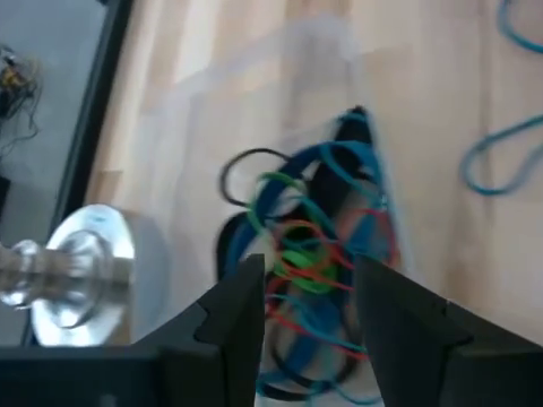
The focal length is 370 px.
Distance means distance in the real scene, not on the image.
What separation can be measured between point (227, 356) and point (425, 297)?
43 millimetres

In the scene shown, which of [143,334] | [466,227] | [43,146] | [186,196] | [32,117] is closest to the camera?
[466,227]

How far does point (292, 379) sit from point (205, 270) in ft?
0.355

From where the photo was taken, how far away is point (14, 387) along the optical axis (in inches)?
1.41

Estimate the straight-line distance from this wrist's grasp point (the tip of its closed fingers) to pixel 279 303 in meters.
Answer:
0.110

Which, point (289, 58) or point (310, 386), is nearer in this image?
point (310, 386)

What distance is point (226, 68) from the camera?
0.324 metres

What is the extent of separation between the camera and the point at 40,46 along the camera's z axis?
8.351 ft

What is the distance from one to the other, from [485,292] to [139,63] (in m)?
0.382

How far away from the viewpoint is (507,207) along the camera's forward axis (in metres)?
0.187

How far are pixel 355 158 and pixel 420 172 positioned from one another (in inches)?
1.60

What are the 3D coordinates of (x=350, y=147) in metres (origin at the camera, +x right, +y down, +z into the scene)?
(0.043, -0.031, 0.202)

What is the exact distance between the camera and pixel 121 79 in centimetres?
40.5

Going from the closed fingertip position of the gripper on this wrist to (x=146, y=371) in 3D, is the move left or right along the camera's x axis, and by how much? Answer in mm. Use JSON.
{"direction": "left", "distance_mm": 24}

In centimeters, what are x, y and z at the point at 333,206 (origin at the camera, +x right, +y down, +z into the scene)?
(3.6, 0.2, 21.5)

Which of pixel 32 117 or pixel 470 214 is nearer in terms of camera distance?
pixel 470 214

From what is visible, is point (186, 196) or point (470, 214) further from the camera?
point (186, 196)

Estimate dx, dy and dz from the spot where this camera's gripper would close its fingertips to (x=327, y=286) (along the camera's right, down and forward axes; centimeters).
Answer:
(1.9, 2.5, 9.1)

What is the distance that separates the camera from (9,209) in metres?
2.181

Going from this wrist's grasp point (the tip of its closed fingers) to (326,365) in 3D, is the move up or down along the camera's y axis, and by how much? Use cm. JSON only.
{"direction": "down", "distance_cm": 7.0}

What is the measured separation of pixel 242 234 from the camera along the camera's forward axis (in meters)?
0.224

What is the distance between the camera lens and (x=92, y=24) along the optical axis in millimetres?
2259

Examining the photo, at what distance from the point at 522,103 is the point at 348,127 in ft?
0.307

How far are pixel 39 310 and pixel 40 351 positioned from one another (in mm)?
318

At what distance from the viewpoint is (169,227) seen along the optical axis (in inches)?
12.18

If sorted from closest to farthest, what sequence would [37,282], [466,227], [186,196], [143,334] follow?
[466,227] → [37,282] → [143,334] → [186,196]

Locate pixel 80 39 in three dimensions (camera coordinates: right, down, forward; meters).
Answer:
(-1.186, -1.025, 2.287)
